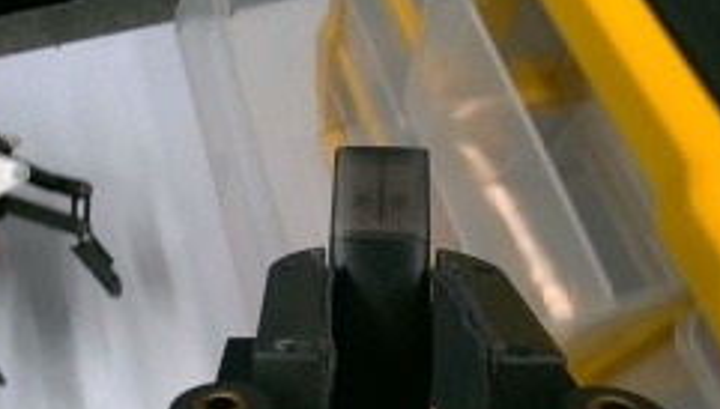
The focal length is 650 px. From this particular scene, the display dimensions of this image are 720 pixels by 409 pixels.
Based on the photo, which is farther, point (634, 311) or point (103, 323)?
point (103, 323)

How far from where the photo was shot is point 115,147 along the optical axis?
1.633ft

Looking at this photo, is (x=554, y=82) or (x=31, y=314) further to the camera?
(x=31, y=314)

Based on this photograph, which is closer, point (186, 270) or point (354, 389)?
point (354, 389)

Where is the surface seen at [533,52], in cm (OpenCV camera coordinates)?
(6.7, -5.9, 26.5)

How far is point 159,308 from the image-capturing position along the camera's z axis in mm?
439

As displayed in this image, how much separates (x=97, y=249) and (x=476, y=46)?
27.5 cm

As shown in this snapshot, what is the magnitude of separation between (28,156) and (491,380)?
19.72 inches

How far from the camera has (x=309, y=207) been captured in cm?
49.0

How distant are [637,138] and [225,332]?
33.8 cm

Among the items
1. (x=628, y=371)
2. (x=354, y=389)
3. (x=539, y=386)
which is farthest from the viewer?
(x=628, y=371)

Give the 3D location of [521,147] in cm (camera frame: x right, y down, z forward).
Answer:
(4.2, -1.5, 17.4)

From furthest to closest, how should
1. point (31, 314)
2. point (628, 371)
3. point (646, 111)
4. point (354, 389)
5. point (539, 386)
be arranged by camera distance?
point (31, 314)
point (628, 371)
point (646, 111)
point (354, 389)
point (539, 386)

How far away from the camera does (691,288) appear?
0.459 ft

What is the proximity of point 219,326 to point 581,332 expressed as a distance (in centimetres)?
32.2

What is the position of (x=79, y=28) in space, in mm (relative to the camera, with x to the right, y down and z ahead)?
(-559, -350, 1281)

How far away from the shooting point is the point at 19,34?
126.0cm

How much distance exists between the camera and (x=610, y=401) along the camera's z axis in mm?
66

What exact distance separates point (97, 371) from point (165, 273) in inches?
3.22

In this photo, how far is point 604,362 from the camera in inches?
7.57

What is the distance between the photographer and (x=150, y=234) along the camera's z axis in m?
0.466

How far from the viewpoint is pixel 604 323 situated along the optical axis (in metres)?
0.155

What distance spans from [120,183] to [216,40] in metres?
0.343
